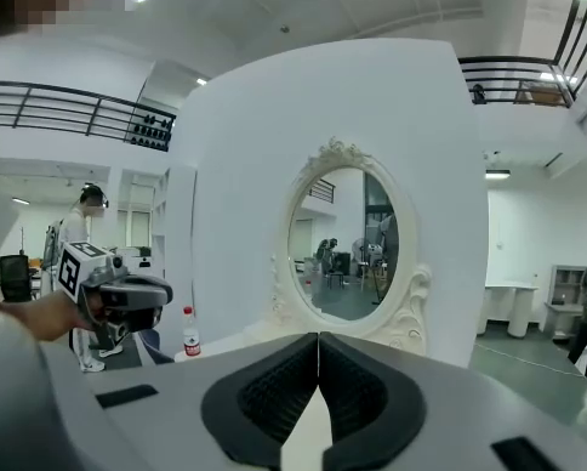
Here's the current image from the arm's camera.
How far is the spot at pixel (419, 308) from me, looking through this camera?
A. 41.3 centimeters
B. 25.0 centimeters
A.
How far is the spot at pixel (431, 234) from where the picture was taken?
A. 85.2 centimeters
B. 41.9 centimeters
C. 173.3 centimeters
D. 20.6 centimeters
B.
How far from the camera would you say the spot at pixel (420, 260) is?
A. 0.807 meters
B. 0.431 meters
B.
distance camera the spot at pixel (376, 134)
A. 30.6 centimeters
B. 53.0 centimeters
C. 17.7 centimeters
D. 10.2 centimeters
B.
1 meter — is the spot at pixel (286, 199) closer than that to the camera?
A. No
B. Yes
B.
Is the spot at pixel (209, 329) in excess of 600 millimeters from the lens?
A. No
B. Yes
B.
